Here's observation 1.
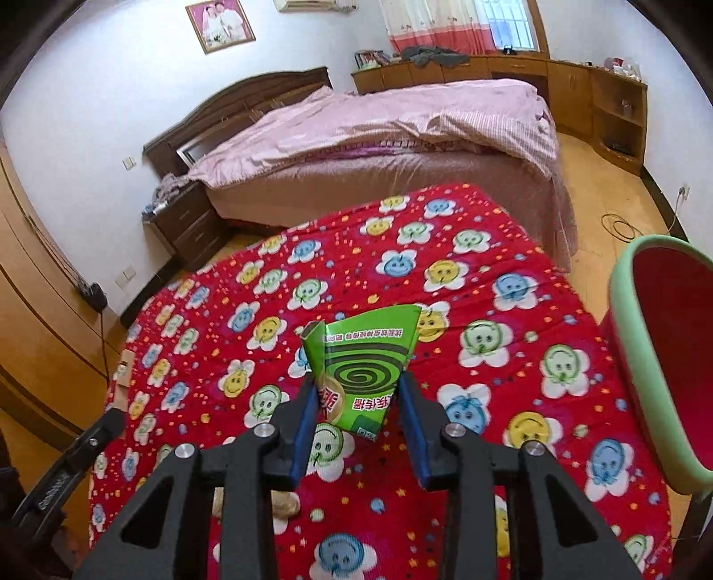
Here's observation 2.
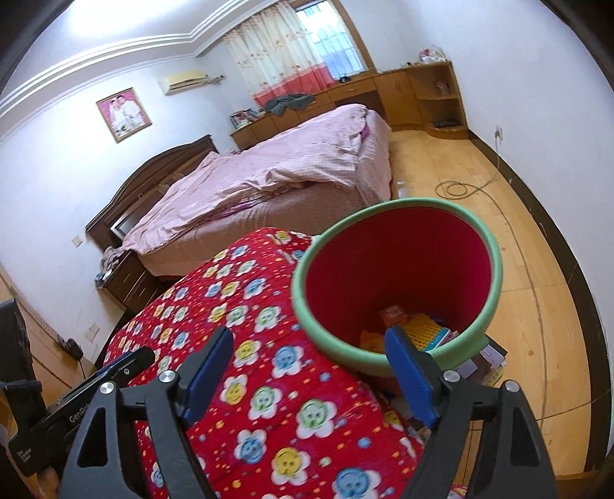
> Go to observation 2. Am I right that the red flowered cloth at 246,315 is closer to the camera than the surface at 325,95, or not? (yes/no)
yes
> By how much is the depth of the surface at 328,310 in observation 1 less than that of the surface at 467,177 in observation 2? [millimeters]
1021mm
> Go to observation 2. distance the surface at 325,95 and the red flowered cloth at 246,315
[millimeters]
approx. 3123mm
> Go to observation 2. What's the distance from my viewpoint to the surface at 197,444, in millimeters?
approx. 187mm
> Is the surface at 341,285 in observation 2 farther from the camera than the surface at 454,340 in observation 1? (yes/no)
yes
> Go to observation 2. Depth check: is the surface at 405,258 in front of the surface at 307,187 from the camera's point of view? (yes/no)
yes
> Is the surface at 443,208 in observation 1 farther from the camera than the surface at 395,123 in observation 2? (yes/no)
no
